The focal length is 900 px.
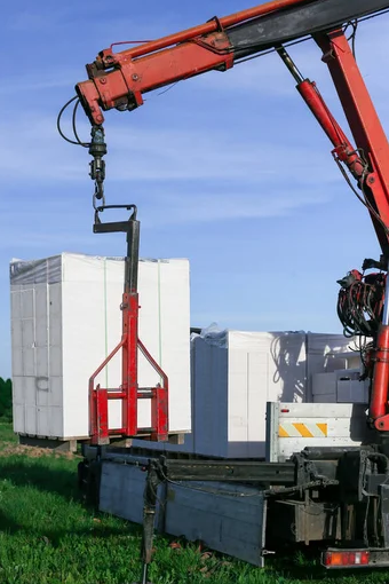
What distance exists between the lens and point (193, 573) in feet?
26.2

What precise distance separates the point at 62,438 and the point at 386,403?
3193 mm

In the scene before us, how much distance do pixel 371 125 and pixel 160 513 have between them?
5.07 meters

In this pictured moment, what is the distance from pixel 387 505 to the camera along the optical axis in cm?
809

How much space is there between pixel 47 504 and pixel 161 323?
472cm

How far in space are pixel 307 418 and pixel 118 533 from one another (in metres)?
2.96

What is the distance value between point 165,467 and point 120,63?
3656 mm

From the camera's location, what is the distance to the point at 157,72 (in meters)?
8.41

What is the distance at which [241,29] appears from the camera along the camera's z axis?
8.89 m

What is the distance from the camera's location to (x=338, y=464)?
8419mm

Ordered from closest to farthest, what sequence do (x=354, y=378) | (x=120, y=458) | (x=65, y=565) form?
(x=65, y=565) < (x=354, y=378) < (x=120, y=458)

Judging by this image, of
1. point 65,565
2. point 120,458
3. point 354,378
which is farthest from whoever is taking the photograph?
point 120,458

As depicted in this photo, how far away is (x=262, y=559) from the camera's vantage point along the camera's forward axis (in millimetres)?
8289

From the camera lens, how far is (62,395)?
28.1 feet

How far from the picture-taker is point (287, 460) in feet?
27.5

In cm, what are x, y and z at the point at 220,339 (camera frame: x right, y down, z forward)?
(31, 57, 1067)

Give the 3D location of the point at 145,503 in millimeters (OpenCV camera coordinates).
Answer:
(-394, 1711, 7272)

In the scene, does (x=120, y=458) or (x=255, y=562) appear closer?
(x=255, y=562)

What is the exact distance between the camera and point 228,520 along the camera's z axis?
901 cm

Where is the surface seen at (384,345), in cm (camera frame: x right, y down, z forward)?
(190, 53, 895)

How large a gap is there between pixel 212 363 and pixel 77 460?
12062mm

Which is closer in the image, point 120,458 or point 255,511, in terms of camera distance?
point 255,511
